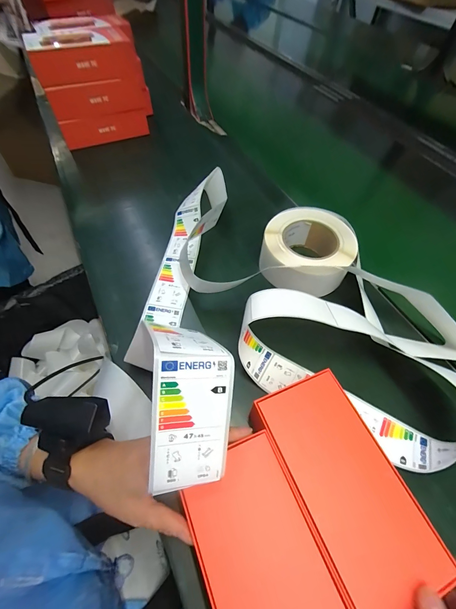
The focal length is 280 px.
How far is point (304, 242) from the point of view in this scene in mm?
481

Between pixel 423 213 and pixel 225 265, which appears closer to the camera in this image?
pixel 225 265

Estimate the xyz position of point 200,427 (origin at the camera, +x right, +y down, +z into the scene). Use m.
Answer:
(-0.019, 0.086, 0.199)

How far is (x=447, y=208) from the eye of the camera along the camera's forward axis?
5.452 feet

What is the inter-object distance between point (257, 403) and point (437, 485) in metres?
0.21

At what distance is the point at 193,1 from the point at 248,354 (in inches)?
28.53

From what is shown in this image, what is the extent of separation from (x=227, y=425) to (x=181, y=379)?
0.05m

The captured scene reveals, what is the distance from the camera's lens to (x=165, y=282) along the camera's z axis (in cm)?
43.2

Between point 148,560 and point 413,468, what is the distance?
12.52 inches

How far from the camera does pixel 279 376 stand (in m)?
0.36

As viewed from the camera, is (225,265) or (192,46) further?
(192,46)

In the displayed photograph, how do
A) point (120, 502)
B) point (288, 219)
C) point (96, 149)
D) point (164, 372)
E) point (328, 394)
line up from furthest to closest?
1. point (96, 149)
2. point (288, 219)
3. point (328, 394)
4. point (120, 502)
5. point (164, 372)

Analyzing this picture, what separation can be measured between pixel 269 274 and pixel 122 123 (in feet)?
1.63

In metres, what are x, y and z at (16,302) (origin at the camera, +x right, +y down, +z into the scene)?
(-0.422, -0.003, 0.568)

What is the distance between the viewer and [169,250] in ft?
1.53

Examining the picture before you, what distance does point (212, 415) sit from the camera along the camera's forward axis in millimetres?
200

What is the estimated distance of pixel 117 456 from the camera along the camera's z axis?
0.26 m

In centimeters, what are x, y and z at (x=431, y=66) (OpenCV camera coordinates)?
(72.0, -83.9, 100.6)

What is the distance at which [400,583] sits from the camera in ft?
0.71

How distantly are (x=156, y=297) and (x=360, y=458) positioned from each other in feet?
1.02

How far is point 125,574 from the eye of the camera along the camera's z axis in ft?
0.98

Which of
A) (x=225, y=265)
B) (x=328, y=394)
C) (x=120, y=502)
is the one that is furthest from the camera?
(x=225, y=265)

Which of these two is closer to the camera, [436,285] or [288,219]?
[288,219]
